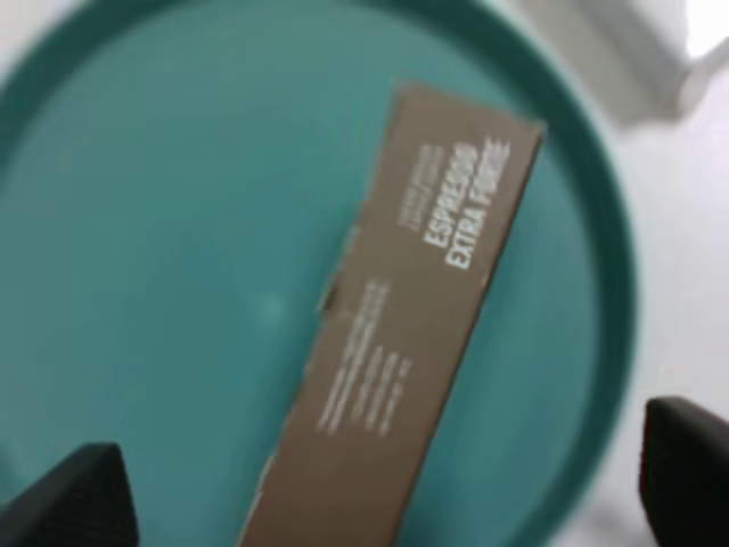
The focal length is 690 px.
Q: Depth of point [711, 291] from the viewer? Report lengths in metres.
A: 0.200 metres.
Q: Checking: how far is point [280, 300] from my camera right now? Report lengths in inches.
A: 8.3 inches.
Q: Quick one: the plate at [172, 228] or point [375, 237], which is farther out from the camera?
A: The plate at [172, 228].
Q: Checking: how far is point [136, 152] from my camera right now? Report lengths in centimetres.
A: 21.4 centimetres.
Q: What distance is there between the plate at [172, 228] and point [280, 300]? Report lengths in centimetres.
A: 4.0 centimetres.
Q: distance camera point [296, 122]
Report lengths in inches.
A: 8.5 inches.
